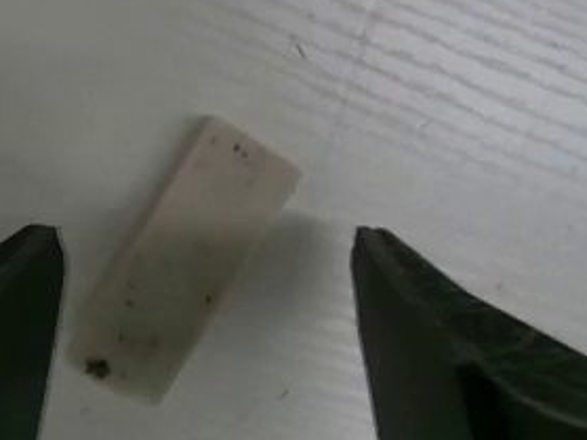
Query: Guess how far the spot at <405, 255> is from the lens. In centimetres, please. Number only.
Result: 13
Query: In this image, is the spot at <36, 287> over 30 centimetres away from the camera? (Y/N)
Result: N.
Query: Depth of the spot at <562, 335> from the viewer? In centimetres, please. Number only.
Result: 18
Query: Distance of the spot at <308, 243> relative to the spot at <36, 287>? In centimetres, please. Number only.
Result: 6
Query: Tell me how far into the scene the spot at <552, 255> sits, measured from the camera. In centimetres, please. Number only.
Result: 18
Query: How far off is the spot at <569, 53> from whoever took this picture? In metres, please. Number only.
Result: 0.17
